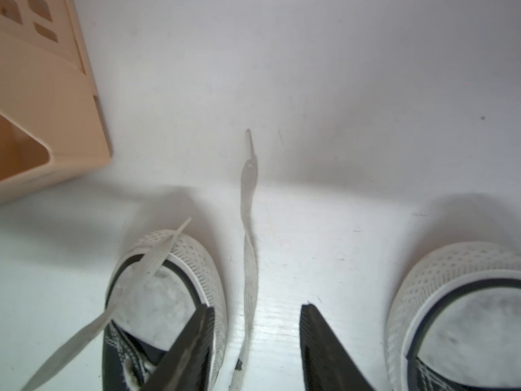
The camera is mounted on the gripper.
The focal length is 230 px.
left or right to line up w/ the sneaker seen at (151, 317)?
left
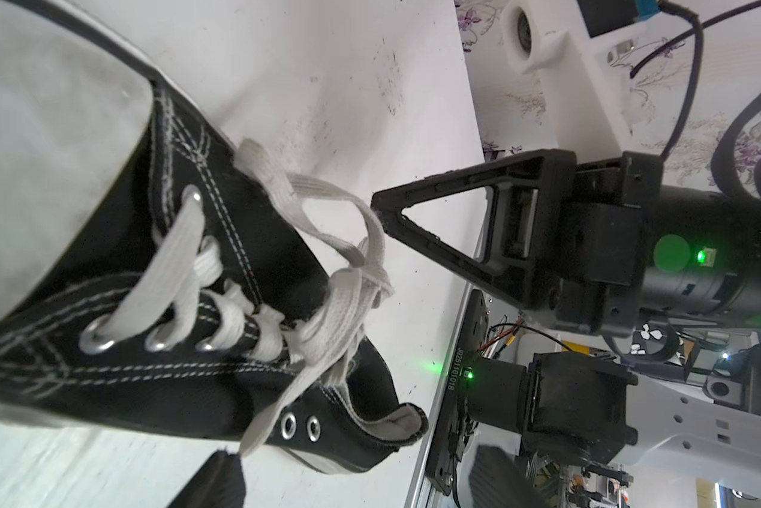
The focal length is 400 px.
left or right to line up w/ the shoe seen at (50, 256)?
left
